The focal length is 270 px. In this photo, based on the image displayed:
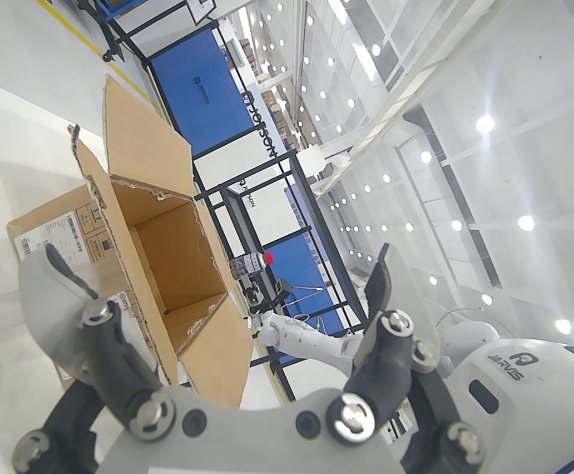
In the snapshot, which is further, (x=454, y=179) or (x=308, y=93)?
(x=308, y=93)

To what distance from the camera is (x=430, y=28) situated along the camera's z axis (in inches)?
152.18

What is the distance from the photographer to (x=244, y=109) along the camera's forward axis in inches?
128.83

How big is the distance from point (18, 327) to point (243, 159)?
324.1 cm

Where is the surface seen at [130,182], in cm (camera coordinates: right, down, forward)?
(-21.1, -7.3, 33.4)

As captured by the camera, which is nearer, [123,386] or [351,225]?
[123,386]

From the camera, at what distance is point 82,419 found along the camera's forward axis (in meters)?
0.068

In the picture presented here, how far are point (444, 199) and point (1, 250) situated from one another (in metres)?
5.792

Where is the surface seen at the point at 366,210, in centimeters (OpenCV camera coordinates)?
(182.9, -61.0, 640.6)

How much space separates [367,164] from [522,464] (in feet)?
20.936

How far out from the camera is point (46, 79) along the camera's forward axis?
134.5 centimetres

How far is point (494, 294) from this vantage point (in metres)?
5.020

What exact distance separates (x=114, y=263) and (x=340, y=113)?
6200 mm

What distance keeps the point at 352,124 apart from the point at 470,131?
208.2cm

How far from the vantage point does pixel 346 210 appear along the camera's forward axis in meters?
6.396

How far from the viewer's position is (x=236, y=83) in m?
3.255

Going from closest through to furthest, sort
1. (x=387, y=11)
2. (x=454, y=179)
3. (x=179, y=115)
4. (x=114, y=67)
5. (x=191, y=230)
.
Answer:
(x=191, y=230) < (x=114, y=67) < (x=179, y=115) < (x=387, y=11) < (x=454, y=179)

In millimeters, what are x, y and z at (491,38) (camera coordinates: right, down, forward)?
(2780, -2678, 3641)

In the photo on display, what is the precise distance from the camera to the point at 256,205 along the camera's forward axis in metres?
3.353

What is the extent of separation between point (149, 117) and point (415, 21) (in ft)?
16.887

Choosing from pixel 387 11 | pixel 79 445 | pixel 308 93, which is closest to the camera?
pixel 79 445

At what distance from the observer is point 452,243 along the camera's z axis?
5.274 m

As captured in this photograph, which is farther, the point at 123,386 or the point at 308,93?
the point at 308,93
